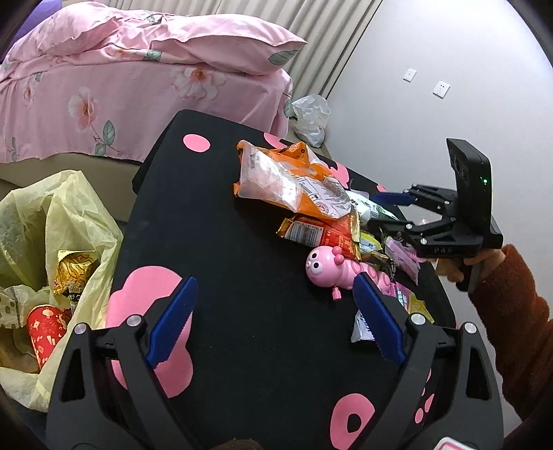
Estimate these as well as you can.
what is distance of the red-and-gold wrapper located at column 318, row 235 to the camera
Round it.
20 centimetres
what is distance of the pink caterpillar toy located at column 332, row 270 to the camera
Round it.
17 centimetres
what is distance of the bed located at column 138, row 80 to the camera
Round it.
30 centimetres
